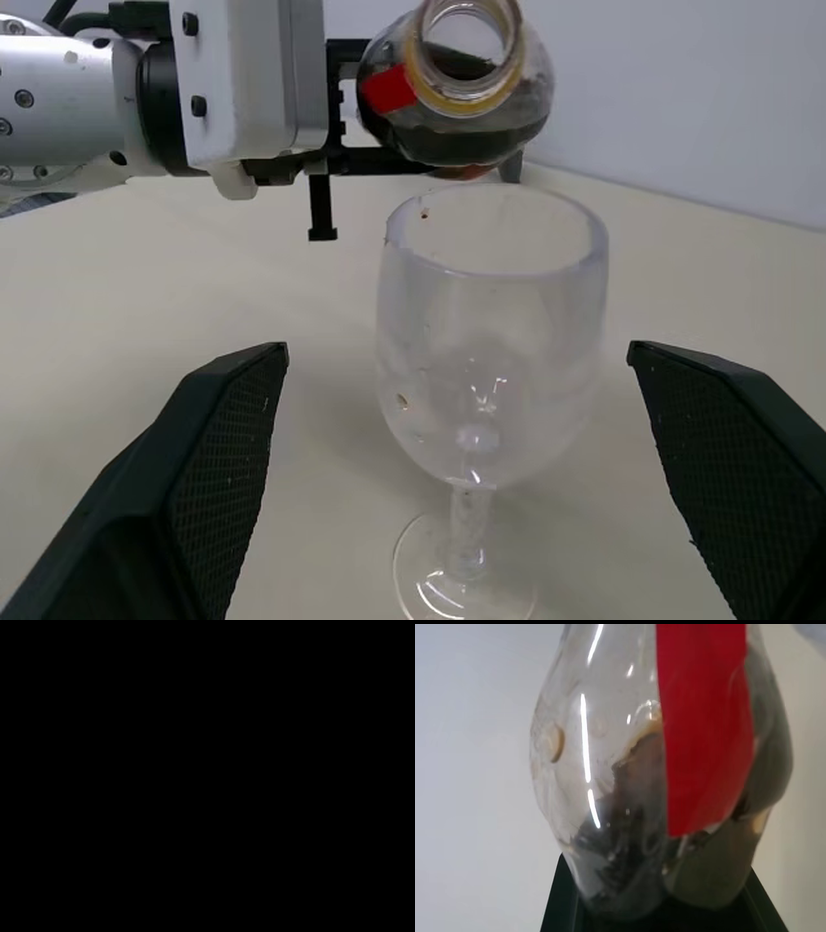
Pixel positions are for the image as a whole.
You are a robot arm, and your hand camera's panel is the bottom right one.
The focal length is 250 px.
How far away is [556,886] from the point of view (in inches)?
2.52

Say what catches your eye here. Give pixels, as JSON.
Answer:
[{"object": "red label", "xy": [704, 733]}]
